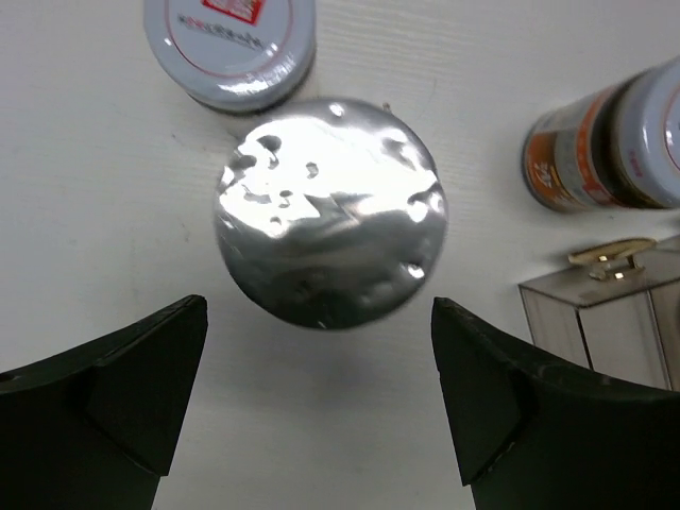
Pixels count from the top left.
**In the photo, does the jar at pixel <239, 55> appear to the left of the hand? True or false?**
True.

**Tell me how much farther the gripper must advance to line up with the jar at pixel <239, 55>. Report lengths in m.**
0.068 m.

